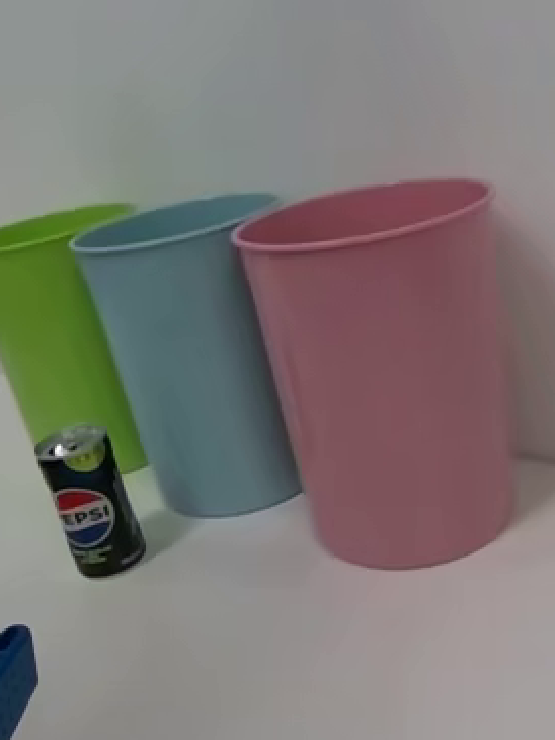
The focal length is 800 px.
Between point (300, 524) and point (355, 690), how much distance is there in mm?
183

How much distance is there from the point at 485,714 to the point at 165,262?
0.343m

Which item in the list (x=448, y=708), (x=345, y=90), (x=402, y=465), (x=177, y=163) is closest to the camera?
(x=448, y=708)

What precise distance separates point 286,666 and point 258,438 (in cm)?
19.4

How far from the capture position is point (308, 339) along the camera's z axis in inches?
18.40

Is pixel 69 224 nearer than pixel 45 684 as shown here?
No

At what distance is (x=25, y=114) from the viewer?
0.827 m

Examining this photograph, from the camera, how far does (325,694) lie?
1.392ft

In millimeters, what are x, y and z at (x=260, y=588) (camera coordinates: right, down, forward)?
(-11, 146, 526)

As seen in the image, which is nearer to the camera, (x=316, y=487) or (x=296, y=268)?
(x=296, y=268)

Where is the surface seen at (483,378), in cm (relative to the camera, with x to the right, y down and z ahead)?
(12.6, 0.5, 48.2)

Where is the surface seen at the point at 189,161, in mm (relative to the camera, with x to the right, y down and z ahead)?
(-76, -181, 711)

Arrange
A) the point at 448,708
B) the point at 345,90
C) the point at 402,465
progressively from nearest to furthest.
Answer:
the point at 448,708 → the point at 402,465 → the point at 345,90

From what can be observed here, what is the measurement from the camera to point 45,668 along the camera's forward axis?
1.635 feet

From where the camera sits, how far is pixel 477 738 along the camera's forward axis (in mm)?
372

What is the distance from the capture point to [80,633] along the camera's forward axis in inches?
20.66

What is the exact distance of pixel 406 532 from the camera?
1.641 feet

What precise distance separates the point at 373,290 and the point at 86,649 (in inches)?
11.45

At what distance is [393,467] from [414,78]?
266 millimetres

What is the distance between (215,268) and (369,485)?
0.182 m

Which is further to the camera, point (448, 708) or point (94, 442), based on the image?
point (94, 442)

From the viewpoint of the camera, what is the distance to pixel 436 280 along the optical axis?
0.442m

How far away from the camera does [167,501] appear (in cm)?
65.9
